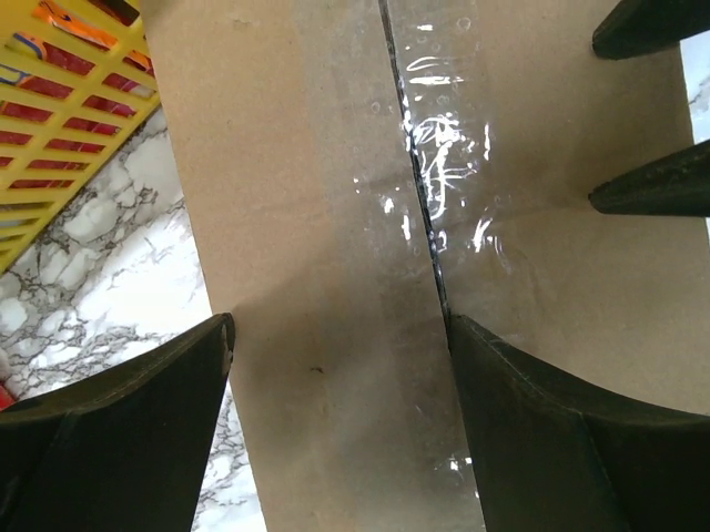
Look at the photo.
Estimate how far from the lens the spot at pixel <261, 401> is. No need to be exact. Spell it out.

Sixteen centimetres

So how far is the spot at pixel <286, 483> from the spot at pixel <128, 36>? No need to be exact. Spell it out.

Twenty centimetres

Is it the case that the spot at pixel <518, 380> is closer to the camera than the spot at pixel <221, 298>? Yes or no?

Yes

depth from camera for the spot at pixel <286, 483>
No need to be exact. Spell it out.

Sixteen centimetres

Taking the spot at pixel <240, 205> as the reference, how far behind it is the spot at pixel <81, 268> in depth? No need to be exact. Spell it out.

Thirteen centimetres

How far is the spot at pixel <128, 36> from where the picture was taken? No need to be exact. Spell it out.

Nineteen centimetres

